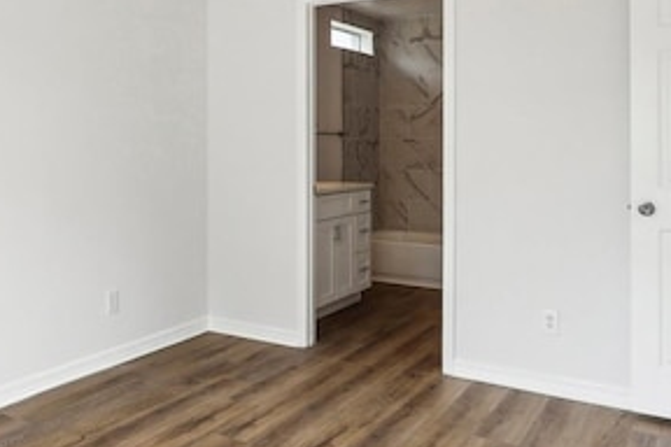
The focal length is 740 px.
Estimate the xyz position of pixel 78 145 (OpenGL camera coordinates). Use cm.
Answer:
(-138, 42, -380)

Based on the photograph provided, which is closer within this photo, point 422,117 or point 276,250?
point 276,250

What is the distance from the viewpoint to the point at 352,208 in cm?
559

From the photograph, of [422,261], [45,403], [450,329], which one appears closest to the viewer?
[45,403]

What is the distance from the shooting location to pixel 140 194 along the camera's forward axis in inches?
169

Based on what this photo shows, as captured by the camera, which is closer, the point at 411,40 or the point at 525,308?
the point at 525,308

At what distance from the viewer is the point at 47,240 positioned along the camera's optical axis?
3670 mm

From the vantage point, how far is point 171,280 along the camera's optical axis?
4.59m

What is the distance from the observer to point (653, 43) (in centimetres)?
349

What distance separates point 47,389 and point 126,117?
153 centimetres

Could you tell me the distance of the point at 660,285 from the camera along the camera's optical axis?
11.9 ft

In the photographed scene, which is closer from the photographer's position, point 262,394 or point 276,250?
point 262,394

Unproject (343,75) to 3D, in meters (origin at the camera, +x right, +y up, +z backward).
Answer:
(0.06, 1.36, -6.72)

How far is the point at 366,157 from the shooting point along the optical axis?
728 cm

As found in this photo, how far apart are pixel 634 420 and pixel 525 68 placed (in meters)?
1.70

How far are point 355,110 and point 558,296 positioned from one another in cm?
350

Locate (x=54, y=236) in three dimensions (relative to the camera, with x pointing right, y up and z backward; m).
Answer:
(-1.46, -0.07, -3.71)

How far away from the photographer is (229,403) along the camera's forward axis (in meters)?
3.65

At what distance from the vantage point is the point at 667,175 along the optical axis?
355 cm

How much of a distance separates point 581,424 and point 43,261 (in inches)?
104

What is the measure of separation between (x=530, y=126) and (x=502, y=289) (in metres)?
0.85

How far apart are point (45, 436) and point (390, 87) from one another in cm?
516

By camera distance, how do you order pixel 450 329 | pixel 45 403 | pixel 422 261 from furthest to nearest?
pixel 422 261 > pixel 450 329 > pixel 45 403
